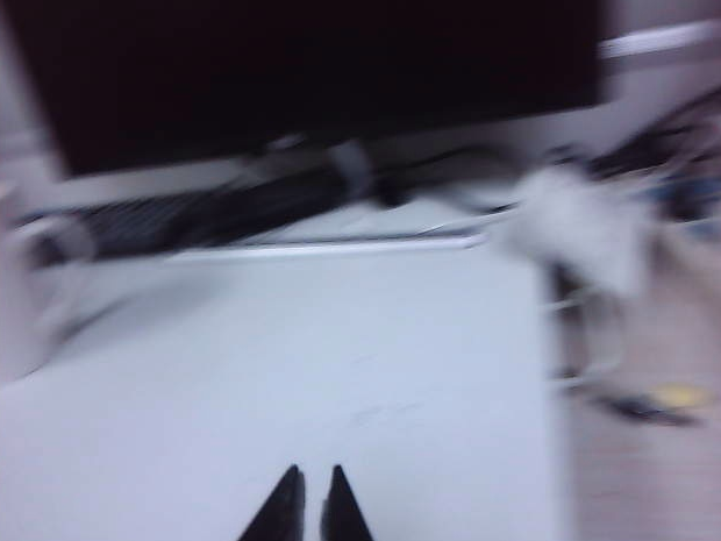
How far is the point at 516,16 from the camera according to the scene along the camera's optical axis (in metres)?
0.386

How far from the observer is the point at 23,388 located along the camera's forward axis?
1.232 ft

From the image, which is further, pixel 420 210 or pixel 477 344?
pixel 420 210

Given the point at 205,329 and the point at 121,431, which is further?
the point at 205,329

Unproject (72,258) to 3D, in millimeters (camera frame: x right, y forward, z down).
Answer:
(-307, 571, -12)

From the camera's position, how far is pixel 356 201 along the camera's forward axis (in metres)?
0.568

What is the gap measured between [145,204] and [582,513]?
0.542 m

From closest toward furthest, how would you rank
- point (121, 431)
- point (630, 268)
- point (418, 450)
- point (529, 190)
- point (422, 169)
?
1. point (418, 450)
2. point (121, 431)
3. point (630, 268)
4. point (529, 190)
5. point (422, 169)

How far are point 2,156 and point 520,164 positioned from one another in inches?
29.91

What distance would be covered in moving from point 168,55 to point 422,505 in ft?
1.411

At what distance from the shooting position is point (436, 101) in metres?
0.434

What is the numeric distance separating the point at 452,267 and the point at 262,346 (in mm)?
156

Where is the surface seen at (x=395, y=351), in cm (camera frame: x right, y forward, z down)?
(2.2, 32.8, 5.1)

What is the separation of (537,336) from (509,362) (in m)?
0.029

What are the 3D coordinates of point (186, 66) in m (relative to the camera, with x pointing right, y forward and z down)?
(-0.155, 0.475, -0.182)

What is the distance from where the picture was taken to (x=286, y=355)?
0.348 metres

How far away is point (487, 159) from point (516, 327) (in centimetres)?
32.5

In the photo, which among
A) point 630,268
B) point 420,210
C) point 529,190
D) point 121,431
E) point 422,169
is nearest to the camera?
point 121,431

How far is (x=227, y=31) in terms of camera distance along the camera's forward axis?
44.9 cm

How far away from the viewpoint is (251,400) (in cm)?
31.4

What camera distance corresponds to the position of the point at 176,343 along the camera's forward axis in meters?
0.389

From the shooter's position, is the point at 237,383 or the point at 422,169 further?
the point at 422,169

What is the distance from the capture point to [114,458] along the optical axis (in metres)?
0.294
